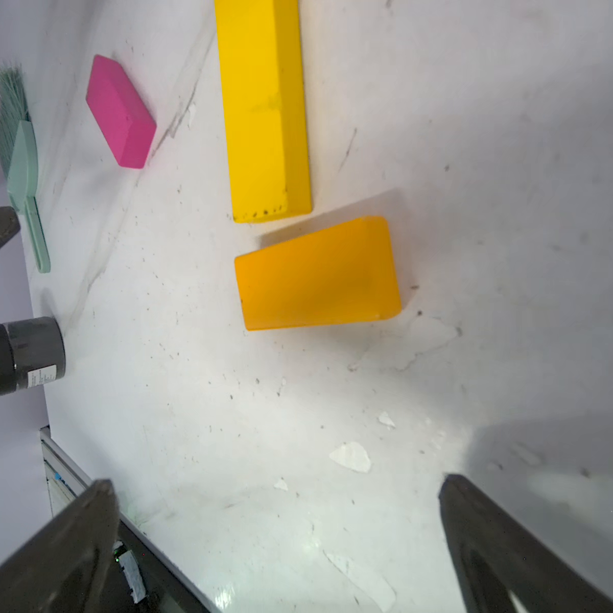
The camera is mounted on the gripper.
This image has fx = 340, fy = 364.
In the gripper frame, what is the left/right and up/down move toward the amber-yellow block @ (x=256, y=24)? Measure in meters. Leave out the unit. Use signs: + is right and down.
[-0.008, -0.114]

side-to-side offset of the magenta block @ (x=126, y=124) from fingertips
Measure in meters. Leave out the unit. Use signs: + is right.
-0.083

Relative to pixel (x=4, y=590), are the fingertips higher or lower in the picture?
higher

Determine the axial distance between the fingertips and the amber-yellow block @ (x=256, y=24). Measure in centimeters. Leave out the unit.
8.3

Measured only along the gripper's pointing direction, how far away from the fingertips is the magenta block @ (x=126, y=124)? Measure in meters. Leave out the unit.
0.146

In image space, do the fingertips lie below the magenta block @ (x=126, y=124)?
yes

